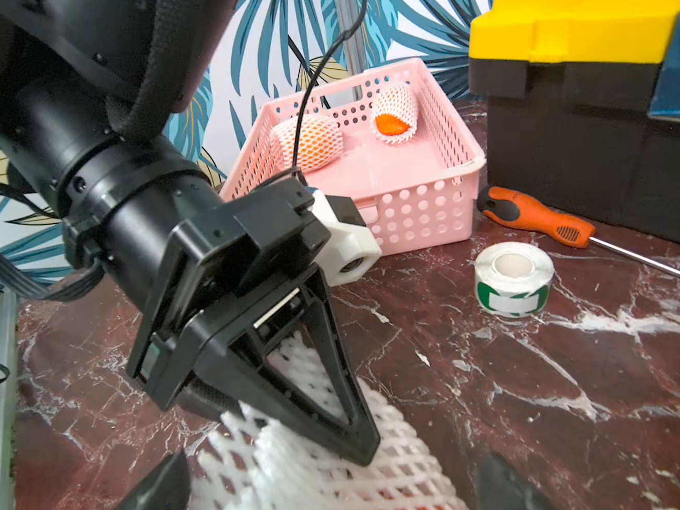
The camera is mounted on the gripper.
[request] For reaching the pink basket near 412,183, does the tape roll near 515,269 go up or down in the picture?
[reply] up
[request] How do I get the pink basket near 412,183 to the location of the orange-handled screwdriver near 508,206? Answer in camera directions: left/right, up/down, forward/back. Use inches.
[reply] right by 3.9 inches, then down by 0.5 inches, then forward by 1.5 inches
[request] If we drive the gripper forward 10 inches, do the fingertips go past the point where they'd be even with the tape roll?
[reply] yes
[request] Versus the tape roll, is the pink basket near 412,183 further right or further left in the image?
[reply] left
